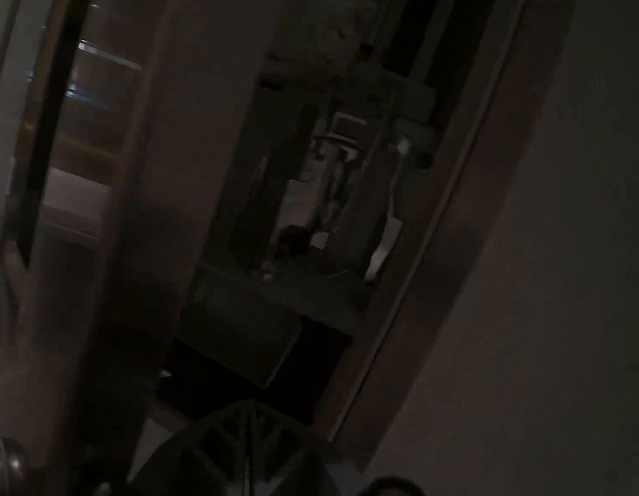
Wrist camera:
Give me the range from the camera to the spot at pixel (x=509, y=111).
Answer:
approximately 211 mm
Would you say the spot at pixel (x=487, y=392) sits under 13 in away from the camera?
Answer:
yes
